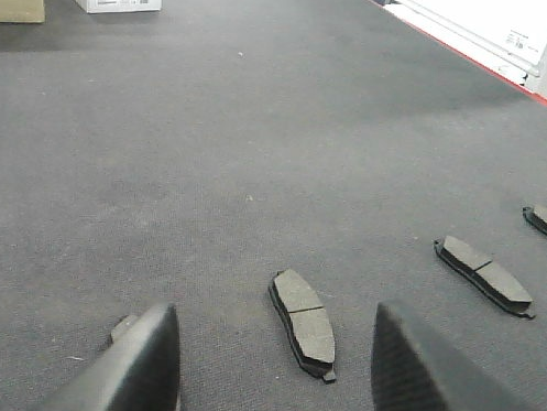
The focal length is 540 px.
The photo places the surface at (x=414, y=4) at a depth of 125.5cm.
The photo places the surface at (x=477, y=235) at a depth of 59.6cm.
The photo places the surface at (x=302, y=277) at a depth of 50.0cm.
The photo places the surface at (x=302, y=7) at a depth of 120.5cm.
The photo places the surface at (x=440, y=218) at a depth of 61.0cm.
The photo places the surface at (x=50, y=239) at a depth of 49.2cm.
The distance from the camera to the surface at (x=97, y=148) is 62.5cm.
